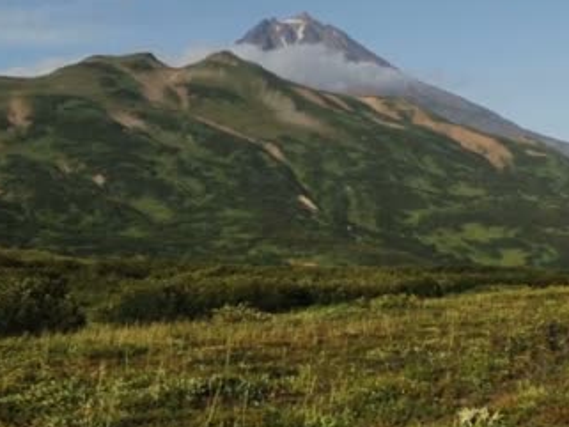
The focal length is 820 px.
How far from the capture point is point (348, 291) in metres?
53.1

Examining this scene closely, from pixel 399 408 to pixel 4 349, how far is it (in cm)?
1479

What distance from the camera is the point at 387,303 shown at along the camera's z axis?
43.0 meters

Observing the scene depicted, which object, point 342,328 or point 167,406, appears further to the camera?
point 342,328

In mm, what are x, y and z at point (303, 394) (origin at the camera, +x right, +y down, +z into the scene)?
(465, 4160, 18902)

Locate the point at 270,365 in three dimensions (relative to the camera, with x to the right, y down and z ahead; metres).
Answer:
(-0.37, 4.26, 23.06)

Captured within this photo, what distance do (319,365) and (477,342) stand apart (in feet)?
20.0

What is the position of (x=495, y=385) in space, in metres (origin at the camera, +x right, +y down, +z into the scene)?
(5.12, 4.19, 19.48)

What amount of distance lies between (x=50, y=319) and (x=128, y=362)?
33.0 feet

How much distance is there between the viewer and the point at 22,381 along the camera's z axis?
20457 mm

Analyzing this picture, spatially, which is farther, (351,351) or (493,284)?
(493,284)

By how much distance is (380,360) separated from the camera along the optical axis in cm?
2377

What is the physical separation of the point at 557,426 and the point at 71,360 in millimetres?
15021

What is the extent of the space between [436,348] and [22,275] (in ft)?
134

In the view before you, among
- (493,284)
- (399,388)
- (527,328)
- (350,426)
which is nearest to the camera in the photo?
(350,426)

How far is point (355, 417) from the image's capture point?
53.0 ft

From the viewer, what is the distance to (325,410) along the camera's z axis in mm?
16718

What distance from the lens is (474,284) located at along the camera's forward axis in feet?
216

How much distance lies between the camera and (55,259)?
78809 mm

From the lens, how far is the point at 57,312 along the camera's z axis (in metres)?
33.5

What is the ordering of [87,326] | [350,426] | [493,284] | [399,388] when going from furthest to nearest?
[493,284] > [87,326] > [399,388] > [350,426]

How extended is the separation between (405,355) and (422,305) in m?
20.5

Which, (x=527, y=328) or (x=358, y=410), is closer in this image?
(x=358, y=410)
